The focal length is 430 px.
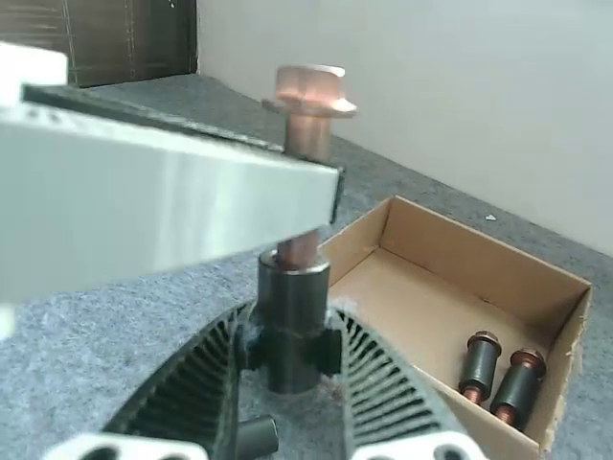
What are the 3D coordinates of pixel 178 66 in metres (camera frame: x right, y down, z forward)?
(-0.226, -0.267, 0.708)

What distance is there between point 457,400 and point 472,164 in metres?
0.33

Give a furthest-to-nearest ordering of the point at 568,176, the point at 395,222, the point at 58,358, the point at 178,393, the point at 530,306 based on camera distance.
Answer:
the point at 568,176, the point at 395,222, the point at 530,306, the point at 58,358, the point at 178,393

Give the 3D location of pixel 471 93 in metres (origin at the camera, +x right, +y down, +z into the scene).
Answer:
(0.159, -0.140, 0.445)

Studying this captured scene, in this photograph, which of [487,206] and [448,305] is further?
[487,206]

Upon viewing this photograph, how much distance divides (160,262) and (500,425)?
0.18m

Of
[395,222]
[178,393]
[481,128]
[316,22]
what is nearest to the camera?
[178,393]

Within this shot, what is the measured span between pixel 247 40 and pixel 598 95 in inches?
18.02

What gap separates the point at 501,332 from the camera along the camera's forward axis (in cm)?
30.8

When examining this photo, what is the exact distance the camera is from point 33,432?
20.9 centimetres

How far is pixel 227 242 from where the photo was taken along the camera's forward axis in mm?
78

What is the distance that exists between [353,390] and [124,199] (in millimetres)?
59

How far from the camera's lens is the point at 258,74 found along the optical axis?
642 millimetres

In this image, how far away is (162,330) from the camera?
27.2 cm

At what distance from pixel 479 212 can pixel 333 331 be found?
0.38 m

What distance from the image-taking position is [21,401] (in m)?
0.22

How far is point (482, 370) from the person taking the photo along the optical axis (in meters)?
0.25

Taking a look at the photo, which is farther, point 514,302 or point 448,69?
point 448,69

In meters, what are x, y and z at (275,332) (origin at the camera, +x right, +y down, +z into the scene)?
(-0.010, 0.025, 0.106)

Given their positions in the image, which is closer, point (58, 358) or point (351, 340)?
point (351, 340)

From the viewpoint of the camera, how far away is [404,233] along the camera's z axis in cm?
35.2

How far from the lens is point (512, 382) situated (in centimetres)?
25.1

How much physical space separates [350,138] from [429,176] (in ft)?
0.40
